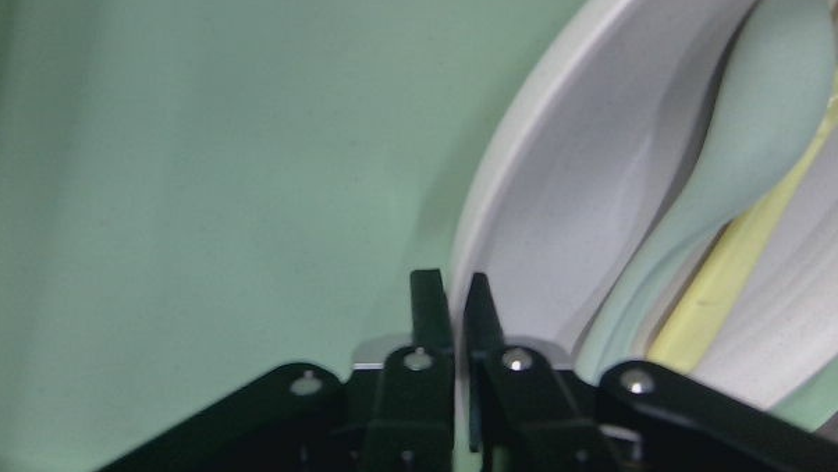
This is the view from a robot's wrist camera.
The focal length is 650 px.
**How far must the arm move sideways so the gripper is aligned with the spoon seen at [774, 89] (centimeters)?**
Right: 8.7 cm

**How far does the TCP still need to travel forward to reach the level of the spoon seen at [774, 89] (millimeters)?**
Roughly 26 mm

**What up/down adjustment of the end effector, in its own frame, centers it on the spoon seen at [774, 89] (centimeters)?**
Up: 5.1 cm

